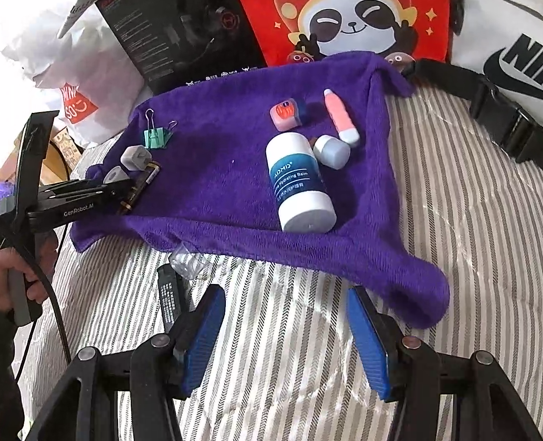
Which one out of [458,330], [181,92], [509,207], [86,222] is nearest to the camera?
[458,330]

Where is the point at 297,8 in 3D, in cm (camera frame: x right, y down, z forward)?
(2.4, -22.8, 21.2)

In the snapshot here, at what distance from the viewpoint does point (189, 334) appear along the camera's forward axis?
0.080 meters

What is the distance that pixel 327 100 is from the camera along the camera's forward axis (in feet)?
0.771

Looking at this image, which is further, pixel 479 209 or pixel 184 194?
pixel 184 194

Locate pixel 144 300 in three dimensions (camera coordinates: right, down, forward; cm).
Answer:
(-11.5, 7.1, 20.8)

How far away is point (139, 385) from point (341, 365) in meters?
0.121

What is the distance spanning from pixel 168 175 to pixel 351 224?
0.693 feet

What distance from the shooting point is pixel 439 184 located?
172mm

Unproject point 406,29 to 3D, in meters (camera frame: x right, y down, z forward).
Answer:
(0.141, -0.209, 0.197)

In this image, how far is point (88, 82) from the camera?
0.941 feet

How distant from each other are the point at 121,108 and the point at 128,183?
20.7 cm

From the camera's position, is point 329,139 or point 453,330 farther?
point 329,139

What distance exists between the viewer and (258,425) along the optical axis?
0.425ft

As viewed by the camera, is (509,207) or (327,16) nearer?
(509,207)

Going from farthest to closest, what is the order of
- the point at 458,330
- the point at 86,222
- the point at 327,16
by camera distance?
the point at 86,222 > the point at 327,16 > the point at 458,330

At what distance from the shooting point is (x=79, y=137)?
15.76 inches

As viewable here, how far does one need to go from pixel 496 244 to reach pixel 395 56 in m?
0.227

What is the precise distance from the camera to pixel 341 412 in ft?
0.394

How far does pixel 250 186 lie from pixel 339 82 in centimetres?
14.5

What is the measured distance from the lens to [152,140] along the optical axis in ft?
1.013

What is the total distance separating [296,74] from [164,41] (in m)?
0.206

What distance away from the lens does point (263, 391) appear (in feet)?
0.464
